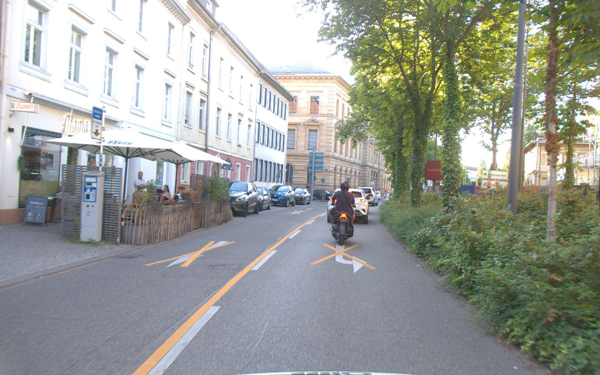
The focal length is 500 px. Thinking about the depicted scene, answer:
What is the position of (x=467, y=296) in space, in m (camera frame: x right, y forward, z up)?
(2.36, 7.30, -1.55)

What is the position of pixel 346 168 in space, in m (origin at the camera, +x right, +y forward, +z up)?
(6.56, 79.97, 2.37)

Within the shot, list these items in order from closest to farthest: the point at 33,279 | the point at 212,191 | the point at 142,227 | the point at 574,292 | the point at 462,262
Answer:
the point at 574,292 → the point at 462,262 → the point at 33,279 → the point at 142,227 → the point at 212,191

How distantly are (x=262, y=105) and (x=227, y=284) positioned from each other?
137ft

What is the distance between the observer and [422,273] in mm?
9225

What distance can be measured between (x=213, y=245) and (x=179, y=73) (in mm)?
17208

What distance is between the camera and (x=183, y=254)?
37.0 ft

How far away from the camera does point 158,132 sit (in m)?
25.4

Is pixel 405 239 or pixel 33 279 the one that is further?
pixel 405 239

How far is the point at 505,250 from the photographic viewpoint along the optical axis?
22.1 ft

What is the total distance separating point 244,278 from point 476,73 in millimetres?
12814

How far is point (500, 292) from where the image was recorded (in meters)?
5.83

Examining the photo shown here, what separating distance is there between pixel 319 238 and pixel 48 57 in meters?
10.0

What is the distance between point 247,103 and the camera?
142 feet

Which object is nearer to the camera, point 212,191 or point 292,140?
point 212,191

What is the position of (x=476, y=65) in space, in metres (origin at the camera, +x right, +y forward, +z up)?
(6.08, 17.89, 4.03)

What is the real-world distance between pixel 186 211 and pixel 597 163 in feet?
106

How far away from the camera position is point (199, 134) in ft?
105

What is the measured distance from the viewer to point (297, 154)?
71.7m

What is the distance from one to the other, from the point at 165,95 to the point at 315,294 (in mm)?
21363

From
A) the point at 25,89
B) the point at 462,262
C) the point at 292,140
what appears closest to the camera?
the point at 462,262

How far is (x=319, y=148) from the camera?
234 feet
